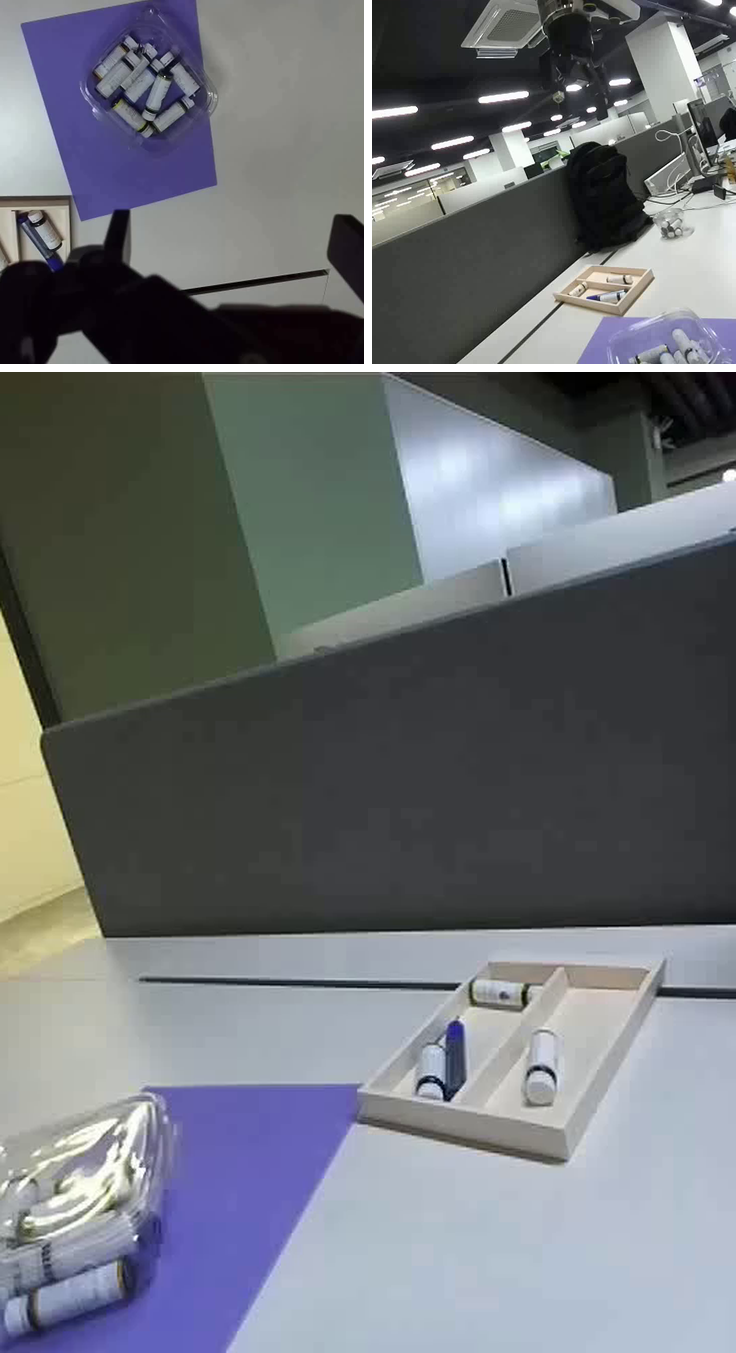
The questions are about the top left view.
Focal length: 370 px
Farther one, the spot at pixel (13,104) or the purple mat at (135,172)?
the purple mat at (135,172)
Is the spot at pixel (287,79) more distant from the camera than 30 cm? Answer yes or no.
yes
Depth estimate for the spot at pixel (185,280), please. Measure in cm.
77.4 cm
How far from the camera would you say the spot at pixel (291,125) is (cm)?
69.6 cm
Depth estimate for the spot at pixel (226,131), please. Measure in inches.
26.2 in
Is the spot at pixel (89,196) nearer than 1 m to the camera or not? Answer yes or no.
yes
